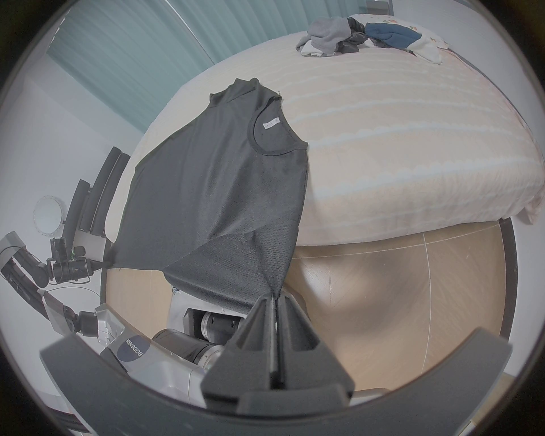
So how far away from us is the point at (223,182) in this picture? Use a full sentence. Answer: The estimated depth of the point at (223,182) from the camera is 24.0 centimeters.
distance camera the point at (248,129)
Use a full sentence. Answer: From the lens, the point at (248,129) is about 25.9 centimeters away.
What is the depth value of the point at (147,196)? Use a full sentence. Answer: Along the camera's viewing axis, the point at (147,196) is 35.0 centimeters out.
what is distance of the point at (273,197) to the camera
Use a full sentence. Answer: The depth at the point at (273,197) is 19.0 centimeters.
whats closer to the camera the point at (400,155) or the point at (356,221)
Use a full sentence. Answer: Of the point at (356,221) and the point at (400,155), the one nearer the lens is the point at (400,155).
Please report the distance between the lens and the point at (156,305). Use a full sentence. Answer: The distance between the lens and the point at (156,305) is 74.8 centimeters.
